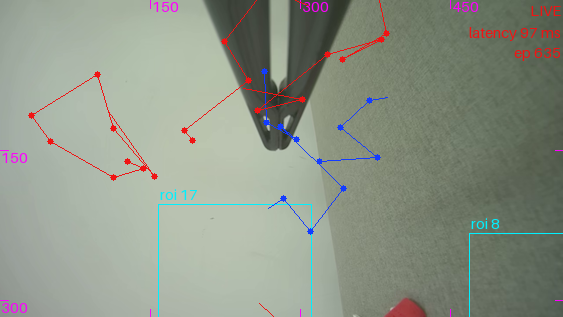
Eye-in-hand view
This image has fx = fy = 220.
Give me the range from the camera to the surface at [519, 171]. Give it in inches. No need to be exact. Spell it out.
Four inches
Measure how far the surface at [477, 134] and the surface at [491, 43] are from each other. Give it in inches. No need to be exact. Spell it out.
Two inches
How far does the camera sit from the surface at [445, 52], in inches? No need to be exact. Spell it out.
Six inches
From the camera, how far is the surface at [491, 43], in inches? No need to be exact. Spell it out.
Five inches
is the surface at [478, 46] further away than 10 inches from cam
No
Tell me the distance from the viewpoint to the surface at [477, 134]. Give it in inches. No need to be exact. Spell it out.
Five inches
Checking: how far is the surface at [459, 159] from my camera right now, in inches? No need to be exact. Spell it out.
Six inches
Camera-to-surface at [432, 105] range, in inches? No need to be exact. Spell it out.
Six inches
